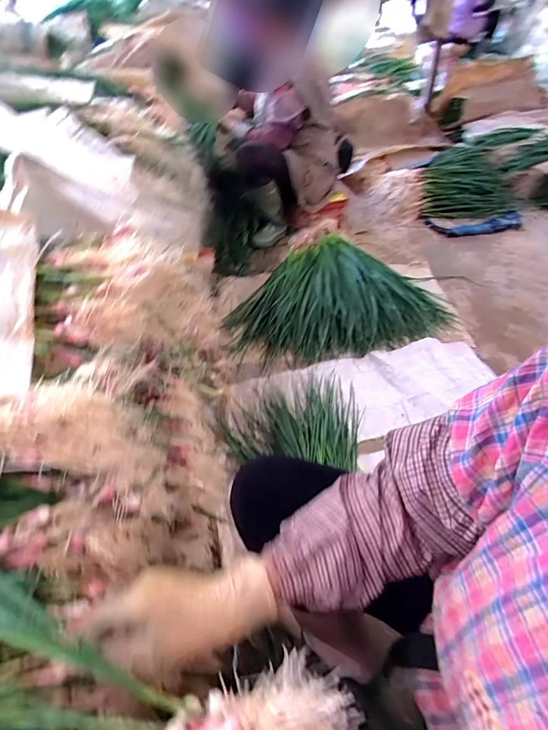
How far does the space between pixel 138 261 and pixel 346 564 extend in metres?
0.49

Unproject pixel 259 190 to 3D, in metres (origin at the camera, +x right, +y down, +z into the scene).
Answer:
(-0.061, -0.734, 1.639)

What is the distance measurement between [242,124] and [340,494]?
5.535ft

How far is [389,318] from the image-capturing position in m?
1.30

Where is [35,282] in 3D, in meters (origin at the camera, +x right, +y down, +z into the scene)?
(-0.326, -0.113, 0.531)

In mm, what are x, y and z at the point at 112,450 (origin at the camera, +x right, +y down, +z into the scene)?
(-186, 98, 450)

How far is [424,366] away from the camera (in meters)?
1.21

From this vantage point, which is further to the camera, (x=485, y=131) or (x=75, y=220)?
(x=485, y=131)

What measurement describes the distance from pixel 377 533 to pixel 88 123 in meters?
1.01

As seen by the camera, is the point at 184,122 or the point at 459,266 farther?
the point at 459,266

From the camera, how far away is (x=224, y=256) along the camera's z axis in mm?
1711

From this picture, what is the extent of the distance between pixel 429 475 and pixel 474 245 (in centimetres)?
165.1

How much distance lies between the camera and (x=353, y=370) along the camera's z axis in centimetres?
122.4

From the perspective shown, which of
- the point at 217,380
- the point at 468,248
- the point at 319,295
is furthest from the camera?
the point at 468,248

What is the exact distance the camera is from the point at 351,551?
38.5cm

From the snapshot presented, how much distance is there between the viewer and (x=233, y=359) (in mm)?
1273

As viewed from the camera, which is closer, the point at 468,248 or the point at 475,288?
the point at 475,288

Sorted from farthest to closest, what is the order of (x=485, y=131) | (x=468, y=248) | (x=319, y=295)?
1. (x=485, y=131)
2. (x=468, y=248)
3. (x=319, y=295)

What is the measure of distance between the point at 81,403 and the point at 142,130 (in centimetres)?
76.4

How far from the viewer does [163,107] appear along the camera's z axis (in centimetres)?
120.6

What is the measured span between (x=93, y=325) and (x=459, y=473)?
487 millimetres

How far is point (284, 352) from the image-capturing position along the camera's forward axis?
1.29 metres

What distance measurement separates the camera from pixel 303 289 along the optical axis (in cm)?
136.5
